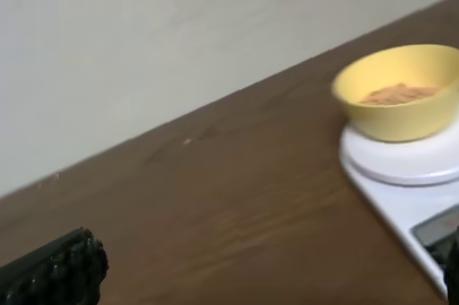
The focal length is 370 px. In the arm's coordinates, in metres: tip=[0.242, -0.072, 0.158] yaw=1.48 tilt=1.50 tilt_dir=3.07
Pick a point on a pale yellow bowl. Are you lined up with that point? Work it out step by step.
Pale yellow bowl: at (417, 66)
Going straight down, the gripper lands: below the image
Gap right in the image ≈ 0.120 m
Gap up in the image ≈ 0.289 m
Image right, in the arm's axes = (cos(yaw), sin(yaw)) = (cos(1.48), sin(1.48)) = (0.091, 0.996)
Image up, in the arm's axes = (-sin(yaw), cos(yaw)) = (-0.996, 0.091)
Move = gap right × image right + gap up × image up = 0.120 × (0.091, 0.996) + 0.289 × (-0.996, 0.091) = (-0.277, 0.146) m
Goal = tip + move = (0.242, -0.072) + (-0.277, 0.146) = (-0.035, 0.074) m
Length of the move = √((-0.277)² + 0.146²) = 0.313 m
Lined up (within 0.02 m)? 0.313 ≥ 0.02, so no
